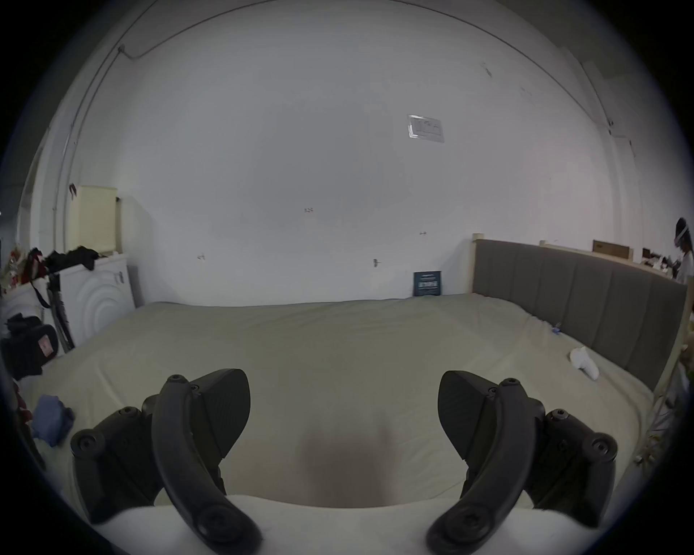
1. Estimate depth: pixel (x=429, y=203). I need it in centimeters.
103.8
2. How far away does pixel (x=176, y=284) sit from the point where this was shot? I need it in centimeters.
99.5
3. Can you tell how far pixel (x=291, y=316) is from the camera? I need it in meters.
0.845
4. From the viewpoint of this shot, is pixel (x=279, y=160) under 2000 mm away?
yes
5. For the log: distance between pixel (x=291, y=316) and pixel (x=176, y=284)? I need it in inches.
33.6
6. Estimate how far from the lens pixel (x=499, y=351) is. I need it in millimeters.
477
